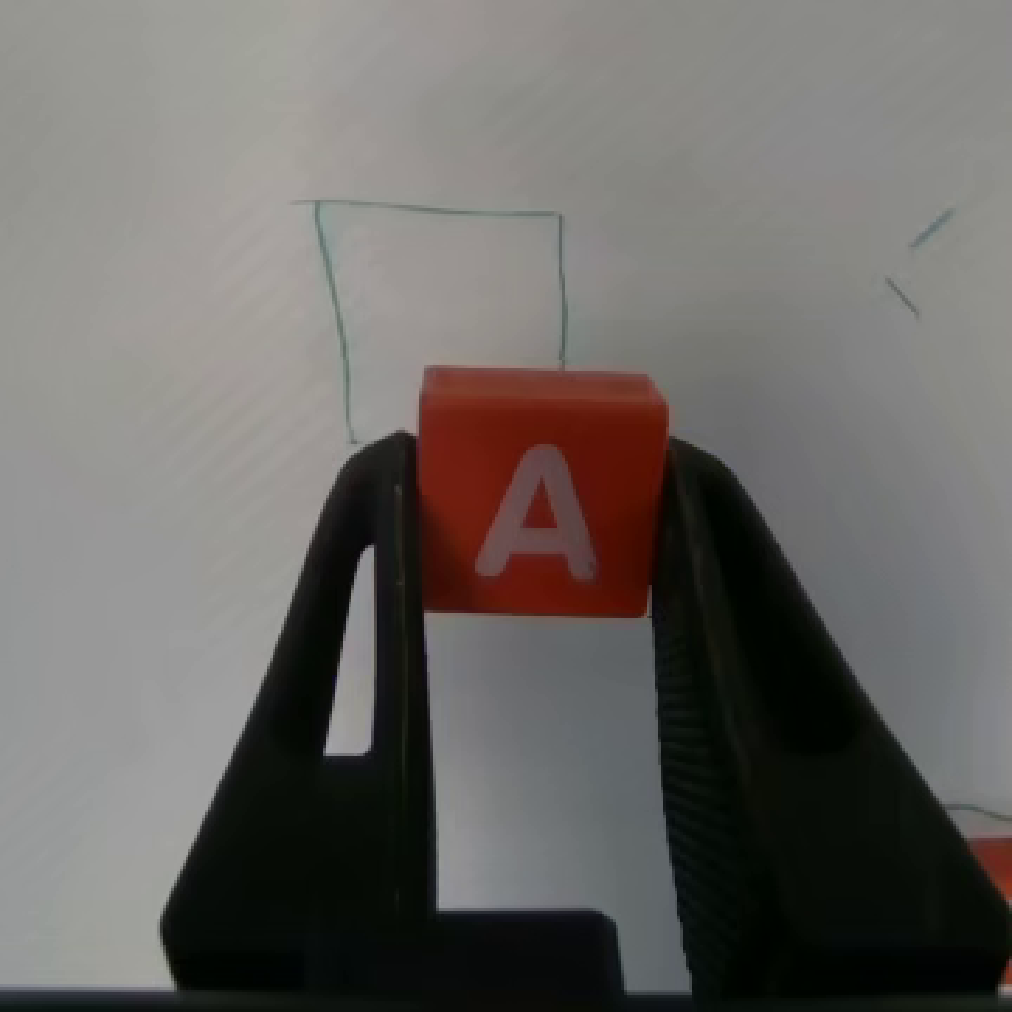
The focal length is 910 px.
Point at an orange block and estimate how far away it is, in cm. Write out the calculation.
Pixel: (538, 439)
Edges: (537, 614), (545, 372)
Span in the image = √((545 - 537)² + (614 - 372)²) = 242 px
Actual span ≈ 3.0 cm
Depth = focal length × actual span / span in the image = 910 × 3.0 / 242 = 11.3 cm
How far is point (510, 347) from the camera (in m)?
0.19
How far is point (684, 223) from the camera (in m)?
0.18
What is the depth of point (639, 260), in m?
0.18
